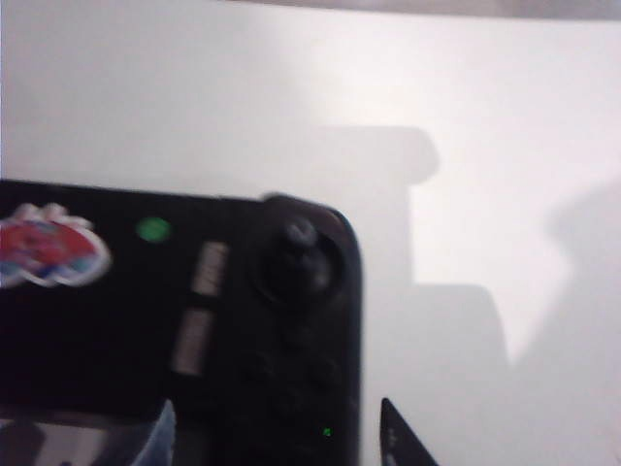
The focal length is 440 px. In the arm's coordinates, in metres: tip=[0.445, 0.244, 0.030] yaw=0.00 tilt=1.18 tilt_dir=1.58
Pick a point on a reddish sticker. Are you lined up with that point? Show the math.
Reddish sticker: at (50, 248)
Where the gripper would land if lowered vertically: (282, 426)
Error right in the picture ≈ -0.083 m
Error up in the picture ≈ 0.056 m
Picture right, in the arm's axes = (cos(yaw), sin(yaw)) = (cos(0.00), sin(0.00)) = (1.000, 0.000)
Picture up, in the arm's axes = (-sin(yaw), cos(yaw)) = (0.000, 1.000)
Move = error right × picture right + error up × picture up = -0.083 × (1.000, 0.000) + 0.056 × (0.000, 1.000) = (-0.083, 0.056) m
Goal = tip + move = (0.445, 0.244) + (-0.083, 0.056) = (0.362, 0.300) m
Distance to move = √((-0.083)² + 0.056²) = 0.100 m
Lined up (within 0.02 m)? 0.100 ≥ 0.02, so no
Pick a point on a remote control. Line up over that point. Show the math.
Remote control: at (214, 305)
Where the gripper would land if lowered vertically: (282, 426)
Error right in the picture ≈ -0.024 m
Error up in the picture ≈ 0.035 m
Picture right, in the arm's axes = (cos(yaw), sin(yaw)) = (cos(0.00), sin(0.00)) = (1.000, 0.000)
Picture up, in the arm's axes = (-sin(yaw), cos(yaw)) = (0.000, 1.000)
Move = error right × picture right + error up × picture up = -0.024 × (1.000, 0.000) + 0.035 × (0.000, 1.000) = (-0.024, 0.035) m
Goal = tip + move = (0.445, 0.244) + (-0.024, 0.035) = (0.421, 0.279) m
Distance to move = √((-0.024)² + 0.035²) = 0.042 m
Lined up to begin with (within 0.02 m)? 0.042 ≥ 0.02, so no
